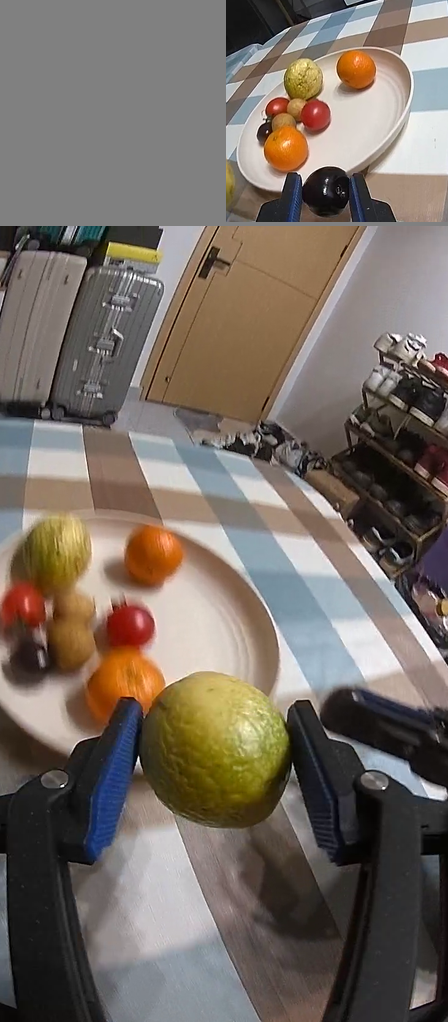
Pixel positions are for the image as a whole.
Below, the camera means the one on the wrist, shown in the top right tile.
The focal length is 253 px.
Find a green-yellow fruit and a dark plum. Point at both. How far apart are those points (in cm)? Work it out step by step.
Green-yellow fruit: pixel (303, 79), depth ≈ 29.6 cm
Dark plum: pixel (325, 197), depth ≈ 12.1 cm
Difference in the image plane ≈ 9.0 cm
Depth difference = 29.6 - 12.1 = 17.5 cm
Total distance = √(difference in the image plane² + depth difference²) = √(9.0² + 17.5²) = 19.7 cm
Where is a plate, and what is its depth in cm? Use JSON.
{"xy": [377, 119], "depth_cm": 23.9}
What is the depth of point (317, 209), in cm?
12.3
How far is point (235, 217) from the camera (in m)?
0.239
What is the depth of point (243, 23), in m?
2.433
